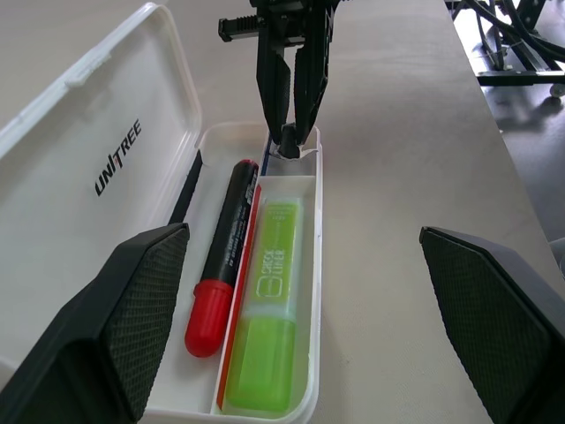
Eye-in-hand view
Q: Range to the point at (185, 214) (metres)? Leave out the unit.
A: 0.204
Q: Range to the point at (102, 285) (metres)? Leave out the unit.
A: 0.065
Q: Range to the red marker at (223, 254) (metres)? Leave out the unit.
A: 0.164
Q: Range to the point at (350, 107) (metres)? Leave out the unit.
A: 0.263
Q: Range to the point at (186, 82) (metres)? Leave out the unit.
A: 0.214
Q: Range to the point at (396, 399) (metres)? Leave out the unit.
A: 0.134
